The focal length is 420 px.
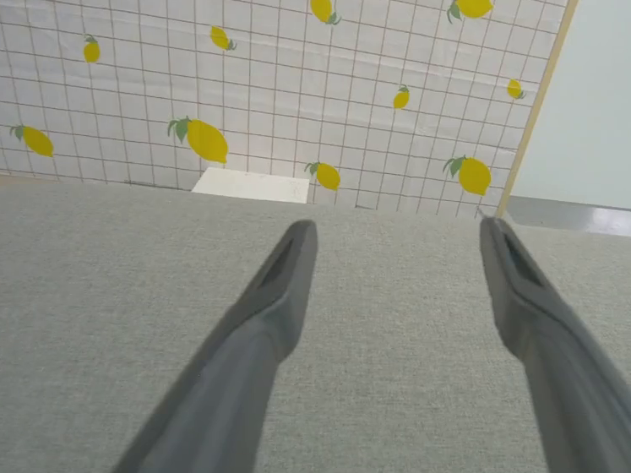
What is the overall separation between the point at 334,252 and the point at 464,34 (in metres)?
0.604

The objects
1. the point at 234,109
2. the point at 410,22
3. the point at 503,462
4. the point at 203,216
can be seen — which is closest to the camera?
the point at 503,462

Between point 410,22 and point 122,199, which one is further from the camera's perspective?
point 410,22

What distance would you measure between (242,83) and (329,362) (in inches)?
26.88

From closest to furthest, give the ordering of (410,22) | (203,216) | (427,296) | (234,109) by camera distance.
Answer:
(427,296) → (203,216) → (410,22) → (234,109)

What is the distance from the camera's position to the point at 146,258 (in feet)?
1.040

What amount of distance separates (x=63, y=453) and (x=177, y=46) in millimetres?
738

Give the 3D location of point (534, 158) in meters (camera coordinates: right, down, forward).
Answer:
(0.579, -0.208, 1.028)

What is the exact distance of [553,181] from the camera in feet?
3.507

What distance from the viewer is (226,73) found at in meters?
0.797

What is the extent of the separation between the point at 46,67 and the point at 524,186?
1.115m

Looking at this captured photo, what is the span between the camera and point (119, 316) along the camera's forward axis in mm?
269

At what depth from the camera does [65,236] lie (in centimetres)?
33.7

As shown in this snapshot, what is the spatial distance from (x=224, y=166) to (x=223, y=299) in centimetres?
66.0

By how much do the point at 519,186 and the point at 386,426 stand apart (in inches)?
40.89

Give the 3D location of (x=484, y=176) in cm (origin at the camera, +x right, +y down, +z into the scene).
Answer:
(37.3, -13.2, 87.9)

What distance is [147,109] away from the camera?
0.846m

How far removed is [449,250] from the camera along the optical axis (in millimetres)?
361

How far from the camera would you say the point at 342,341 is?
263 millimetres

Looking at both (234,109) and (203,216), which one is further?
(234,109)

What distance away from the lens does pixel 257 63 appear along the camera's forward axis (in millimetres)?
783

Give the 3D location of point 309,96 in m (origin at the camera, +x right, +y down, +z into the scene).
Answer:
(-0.013, -0.275, 0.810)
